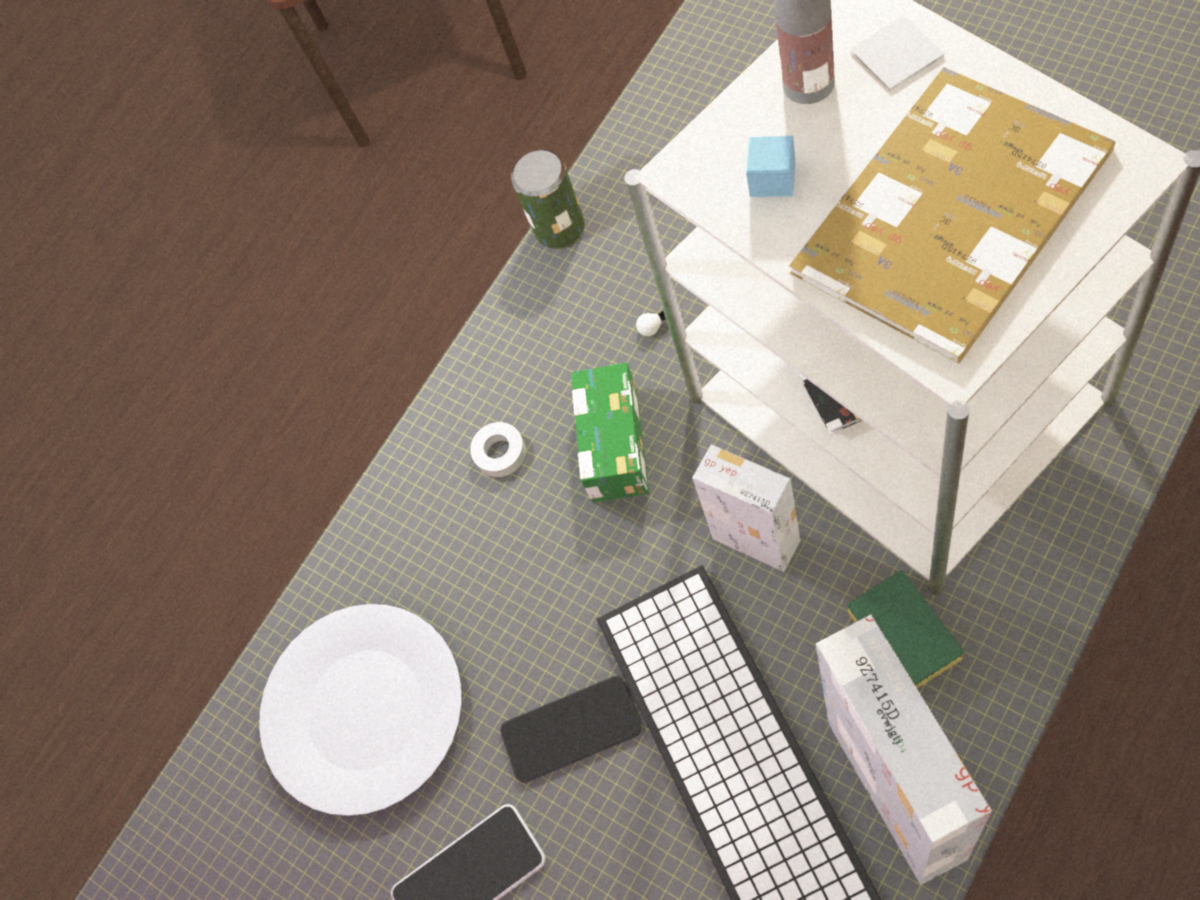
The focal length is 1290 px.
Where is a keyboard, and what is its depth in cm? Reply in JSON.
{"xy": [731, 748], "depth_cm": 130.8}
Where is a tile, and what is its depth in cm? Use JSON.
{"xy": [897, 52], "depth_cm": 110.7}
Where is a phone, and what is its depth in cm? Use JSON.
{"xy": [477, 863], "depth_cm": 131.9}
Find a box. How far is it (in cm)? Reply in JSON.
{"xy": [748, 507], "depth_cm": 125.6}
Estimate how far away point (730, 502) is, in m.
1.271
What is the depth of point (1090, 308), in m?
1.133
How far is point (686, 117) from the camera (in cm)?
166.6
